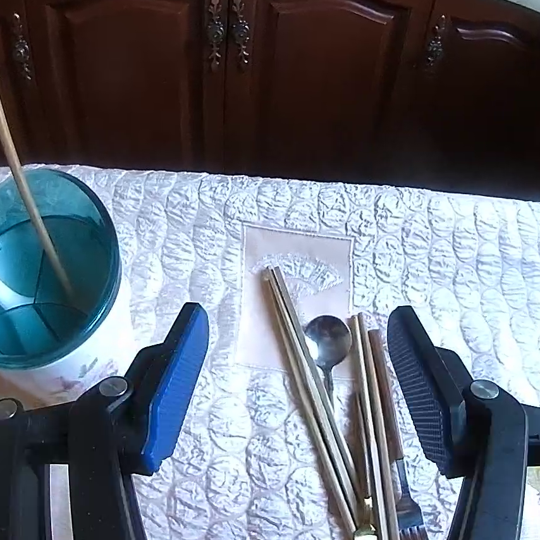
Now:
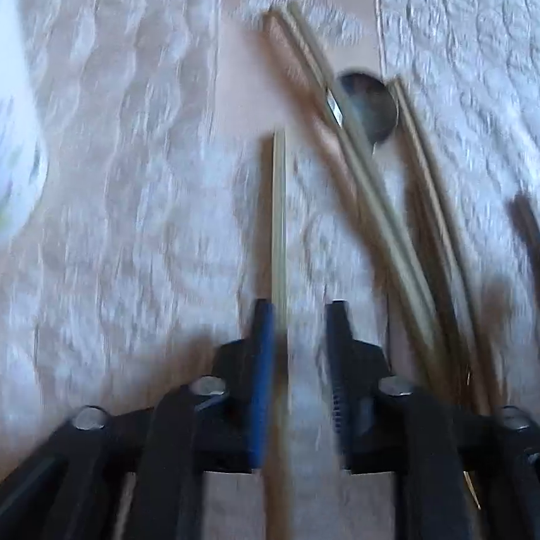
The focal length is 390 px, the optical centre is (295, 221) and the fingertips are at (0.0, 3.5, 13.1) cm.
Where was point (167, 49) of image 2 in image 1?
[210, 296]
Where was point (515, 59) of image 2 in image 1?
[461, 277]
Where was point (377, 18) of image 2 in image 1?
[350, 268]
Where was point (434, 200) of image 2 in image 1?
[366, 400]
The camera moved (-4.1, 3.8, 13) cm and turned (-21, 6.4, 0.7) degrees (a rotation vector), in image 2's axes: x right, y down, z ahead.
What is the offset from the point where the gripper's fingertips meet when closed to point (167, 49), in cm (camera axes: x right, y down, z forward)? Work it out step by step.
In image 1: (210, 296)
Lens distortion: too large to triangulate
Depth ≈ 18.6 cm
Right of the camera ≈ -6.8 cm
Down from the camera ≈ -9.2 cm
Offset = (right, down, depth) - fingertips = (-6.8, -9.2, 18.6) - (0.0, 3.5, 13.1) = (-6.8, -12.7, 5.5) cm
Between the fingers? no
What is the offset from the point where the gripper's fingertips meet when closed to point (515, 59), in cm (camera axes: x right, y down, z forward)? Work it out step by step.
In image 1: (461, 277)
Lens distortion: too large to triangulate
Depth ≈ 23.6 cm
Right of the camera ≈ 16.1 cm
Down from the camera ≈ -12.0 cm
Offset = (right, down, depth) - fingertips = (16.1, -12.0, 23.6) - (0.0, 3.5, 13.1) = (16.1, -15.5, 10.5) cm
Between the fingers? no
